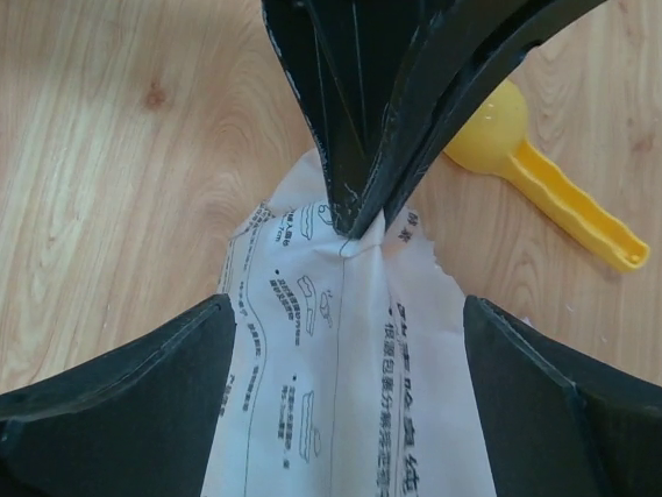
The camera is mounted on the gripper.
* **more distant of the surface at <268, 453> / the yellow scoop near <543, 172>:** the yellow scoop near <543, 172>
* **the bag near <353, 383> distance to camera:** 6.1 inches
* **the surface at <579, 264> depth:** 13.6 inches
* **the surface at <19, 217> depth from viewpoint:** 11.1 inches
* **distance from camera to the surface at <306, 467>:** 7.2 inches
